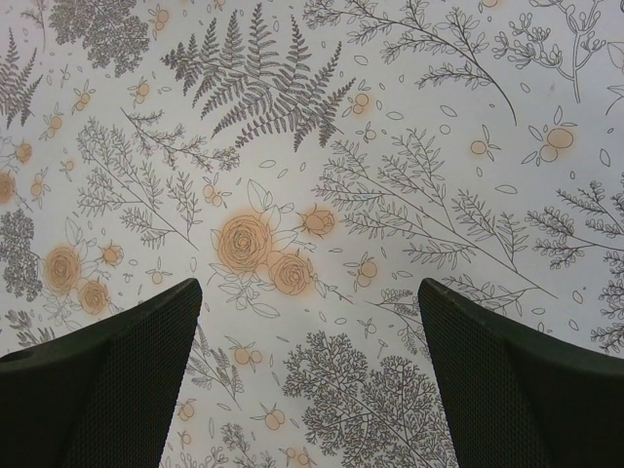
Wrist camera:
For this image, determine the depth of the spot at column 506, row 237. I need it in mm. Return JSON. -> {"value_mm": 217}
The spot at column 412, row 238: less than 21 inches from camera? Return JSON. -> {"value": true}
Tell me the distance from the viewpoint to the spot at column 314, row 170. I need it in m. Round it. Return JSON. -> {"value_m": 0.25}
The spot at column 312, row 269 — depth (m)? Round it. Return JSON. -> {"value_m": 0.25}
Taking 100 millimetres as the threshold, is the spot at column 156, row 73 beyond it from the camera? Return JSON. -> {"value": true}
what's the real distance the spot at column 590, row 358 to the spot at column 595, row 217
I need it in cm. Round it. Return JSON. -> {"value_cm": 17}
